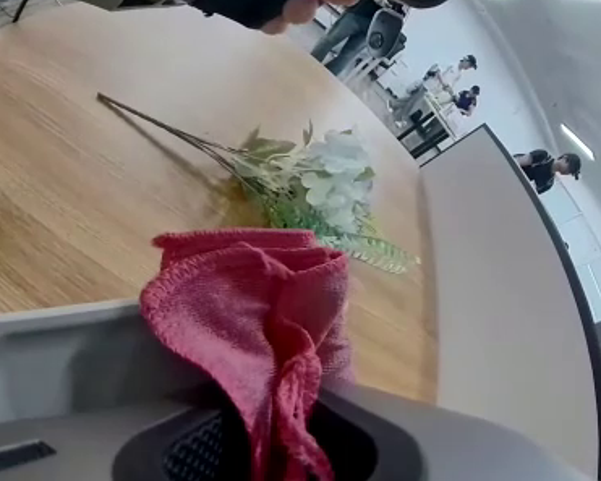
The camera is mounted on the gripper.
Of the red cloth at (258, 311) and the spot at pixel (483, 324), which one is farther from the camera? Comparing how far the spot at pixel (483, 324) and the red cloth at (258, 311) are from the camera, the farther is the spot at pixel (483, 324).
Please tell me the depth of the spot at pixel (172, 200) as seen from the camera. The spot at pixel (172, 200) sits 20.2cm from the camera.
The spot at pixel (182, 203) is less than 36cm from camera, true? yes
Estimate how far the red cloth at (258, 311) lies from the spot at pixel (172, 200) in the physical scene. As the crow flies, the spot at pixel (172, 200) to the red cloth at (258, 311) is 15.8cm.
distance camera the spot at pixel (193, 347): From the look of it, the spot at pixel (193, 347) is 8.1cm from the camera.
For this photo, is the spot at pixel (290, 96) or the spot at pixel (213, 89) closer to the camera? For the spot at pixel (290, 96) versus the spot at pixel (213, 89), closer to the camera is the spot at pixel (213, 89).
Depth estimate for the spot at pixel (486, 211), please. The distance from the camera to the spot at pixel (486, 211) is 48.4cm.
